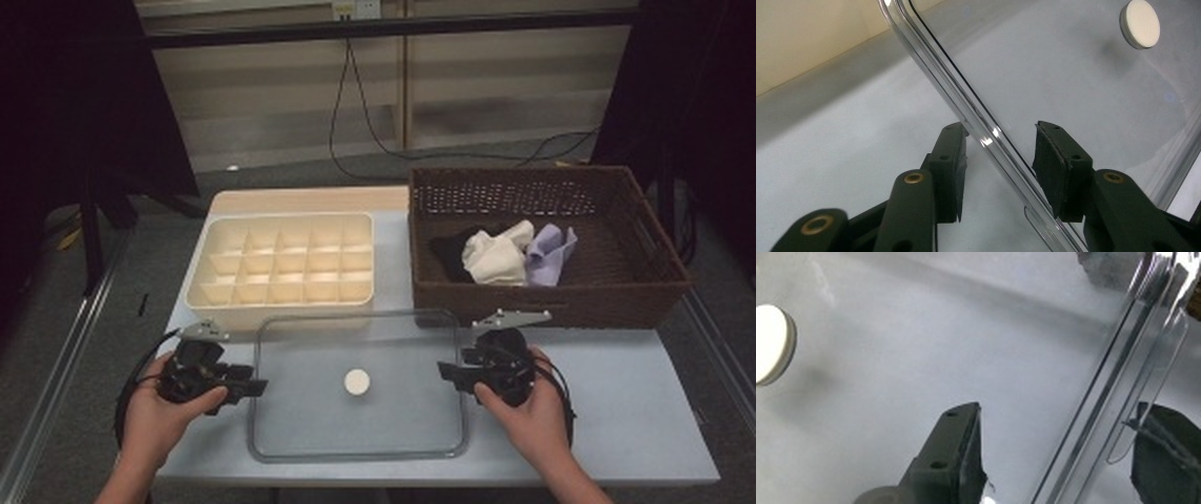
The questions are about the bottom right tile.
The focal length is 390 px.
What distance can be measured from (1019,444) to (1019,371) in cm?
3.3

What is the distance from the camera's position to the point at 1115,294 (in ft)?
0.540

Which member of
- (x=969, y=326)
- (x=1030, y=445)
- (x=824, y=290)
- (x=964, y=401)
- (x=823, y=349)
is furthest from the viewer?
(x=824, y=290)

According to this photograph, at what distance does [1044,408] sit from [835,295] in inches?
5.53

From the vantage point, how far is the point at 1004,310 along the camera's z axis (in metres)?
0.182

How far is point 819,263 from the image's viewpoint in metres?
0.247

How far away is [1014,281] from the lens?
18.9 centimetres

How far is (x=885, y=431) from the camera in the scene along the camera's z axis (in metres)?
0.168

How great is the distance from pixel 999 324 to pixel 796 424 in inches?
4.08

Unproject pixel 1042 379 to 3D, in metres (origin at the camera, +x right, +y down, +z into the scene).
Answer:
(0.026, 0.001, 0.156)

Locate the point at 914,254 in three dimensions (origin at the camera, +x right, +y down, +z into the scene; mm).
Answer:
(-34, -67, 223)

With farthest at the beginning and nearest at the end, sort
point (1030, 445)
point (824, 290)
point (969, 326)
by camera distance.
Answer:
1. point (824, 290)
2. point (969, 326)
3. point (1030, 445)

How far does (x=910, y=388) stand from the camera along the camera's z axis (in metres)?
0.176

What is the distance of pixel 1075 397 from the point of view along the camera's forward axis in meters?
0.147

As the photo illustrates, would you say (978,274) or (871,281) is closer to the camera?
(978,274)

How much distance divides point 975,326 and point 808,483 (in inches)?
3.85

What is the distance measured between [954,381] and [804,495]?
7.7 cm

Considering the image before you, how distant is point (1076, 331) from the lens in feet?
0.532

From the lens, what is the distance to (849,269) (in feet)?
0.770

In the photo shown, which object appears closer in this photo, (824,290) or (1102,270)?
(1102,270)

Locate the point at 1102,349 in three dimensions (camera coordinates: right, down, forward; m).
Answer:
(0.049, -0.011, 0.152)

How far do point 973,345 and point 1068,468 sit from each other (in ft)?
0.236

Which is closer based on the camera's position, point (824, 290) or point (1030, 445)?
point (1030, 445)
